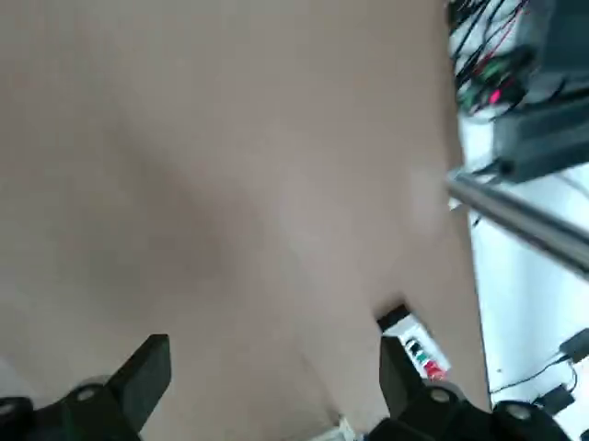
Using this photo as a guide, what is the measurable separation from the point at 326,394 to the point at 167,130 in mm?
614

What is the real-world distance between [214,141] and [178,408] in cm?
52.9

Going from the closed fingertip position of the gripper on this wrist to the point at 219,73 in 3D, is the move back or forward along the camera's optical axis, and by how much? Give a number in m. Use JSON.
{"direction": "forward", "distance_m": 0.334}

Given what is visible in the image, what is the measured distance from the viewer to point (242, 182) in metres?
0.555

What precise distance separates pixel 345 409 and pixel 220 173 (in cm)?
59.5

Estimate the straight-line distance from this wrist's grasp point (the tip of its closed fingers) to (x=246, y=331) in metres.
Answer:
0.534

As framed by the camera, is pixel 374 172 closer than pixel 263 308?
Yes

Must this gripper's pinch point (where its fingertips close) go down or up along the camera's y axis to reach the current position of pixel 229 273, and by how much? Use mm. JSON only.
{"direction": "down", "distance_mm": 31}

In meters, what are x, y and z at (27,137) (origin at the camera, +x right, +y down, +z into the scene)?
(-0.359, -0.118, 0.472)

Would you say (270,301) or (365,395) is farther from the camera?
(365,395)

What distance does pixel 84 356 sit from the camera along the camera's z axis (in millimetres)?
616

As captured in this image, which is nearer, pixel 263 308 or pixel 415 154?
pixel 415 154

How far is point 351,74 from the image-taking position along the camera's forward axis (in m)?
0.524

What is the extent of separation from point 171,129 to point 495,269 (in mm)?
663

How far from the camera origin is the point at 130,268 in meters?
0.571

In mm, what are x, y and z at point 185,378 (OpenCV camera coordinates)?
(-210, 292, 675)

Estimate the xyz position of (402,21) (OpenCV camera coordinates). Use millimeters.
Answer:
(153, -293, 507)

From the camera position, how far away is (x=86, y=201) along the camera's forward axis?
0.519 metres

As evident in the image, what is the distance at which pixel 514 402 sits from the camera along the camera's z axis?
3.66 inches

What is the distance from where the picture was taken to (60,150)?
0.485 metres

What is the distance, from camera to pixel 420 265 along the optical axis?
686 millimetres

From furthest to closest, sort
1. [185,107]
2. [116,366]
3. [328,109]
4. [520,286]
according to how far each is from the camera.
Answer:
[520,286] → [116,366] → [328,109] → [185,107]

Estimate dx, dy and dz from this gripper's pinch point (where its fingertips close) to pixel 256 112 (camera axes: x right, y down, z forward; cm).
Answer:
(-5.0, -21.6, 36.4)

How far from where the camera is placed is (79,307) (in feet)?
1.901

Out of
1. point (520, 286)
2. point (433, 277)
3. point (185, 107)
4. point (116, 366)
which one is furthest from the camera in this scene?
point (520, 286)

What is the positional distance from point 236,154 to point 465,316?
1.939 feet

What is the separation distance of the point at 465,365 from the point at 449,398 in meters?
0.853
